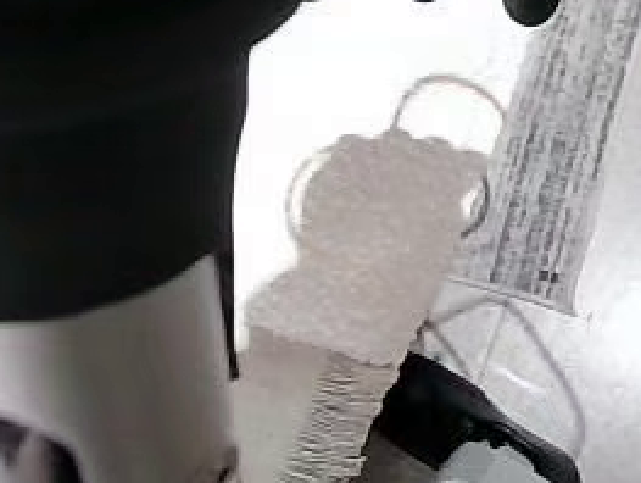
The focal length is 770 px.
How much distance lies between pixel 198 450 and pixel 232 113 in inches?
1.43

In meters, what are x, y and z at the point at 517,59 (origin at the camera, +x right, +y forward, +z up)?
(0.143, 0.537, 0.132)

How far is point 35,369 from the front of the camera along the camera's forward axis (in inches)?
2.84

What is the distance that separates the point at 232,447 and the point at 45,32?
52 millimetres

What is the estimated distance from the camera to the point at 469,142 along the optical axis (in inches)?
21.53

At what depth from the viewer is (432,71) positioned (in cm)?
55.5

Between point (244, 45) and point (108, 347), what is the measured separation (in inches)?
1.16

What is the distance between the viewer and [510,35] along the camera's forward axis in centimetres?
53.6

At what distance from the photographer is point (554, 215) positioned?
0.582m

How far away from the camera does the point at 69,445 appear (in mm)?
76

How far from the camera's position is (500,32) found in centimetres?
54.2

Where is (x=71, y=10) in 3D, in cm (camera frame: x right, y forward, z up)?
(-1.7, 5.6, 1.6)

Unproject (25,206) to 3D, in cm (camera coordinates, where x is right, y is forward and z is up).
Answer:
(-2.3, 6.4, 0.3)

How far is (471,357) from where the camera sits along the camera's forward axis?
0.604 meters

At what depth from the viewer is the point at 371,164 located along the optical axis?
51.3 cm

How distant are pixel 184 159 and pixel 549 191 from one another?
0.550m

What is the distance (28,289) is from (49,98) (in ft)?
0.059
